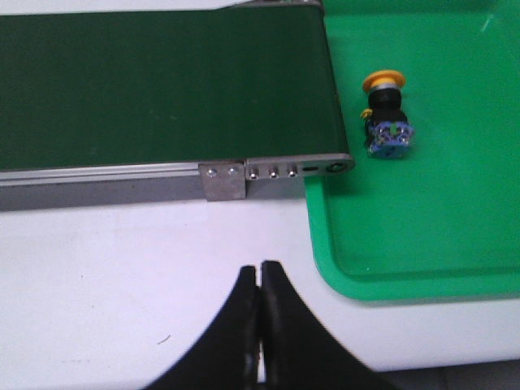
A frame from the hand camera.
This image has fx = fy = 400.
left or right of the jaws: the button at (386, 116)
right
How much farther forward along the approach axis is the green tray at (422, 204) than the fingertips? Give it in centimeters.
~22.3 centimeters
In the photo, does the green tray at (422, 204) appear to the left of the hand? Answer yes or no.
no
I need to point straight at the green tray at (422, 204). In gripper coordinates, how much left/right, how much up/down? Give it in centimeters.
13.8 centimeters to the right / 6.6 centimeters down
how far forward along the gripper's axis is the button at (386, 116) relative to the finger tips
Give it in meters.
~0.248 meters
